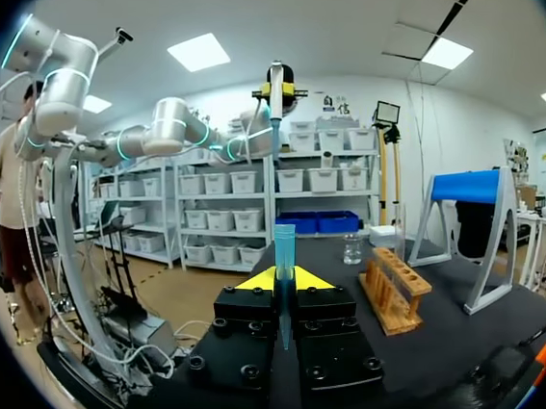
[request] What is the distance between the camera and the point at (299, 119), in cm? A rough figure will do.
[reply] 251 centimetres
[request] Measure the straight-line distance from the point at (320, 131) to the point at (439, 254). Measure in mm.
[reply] 1780 millimetres
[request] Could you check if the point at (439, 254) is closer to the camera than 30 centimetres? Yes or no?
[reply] no
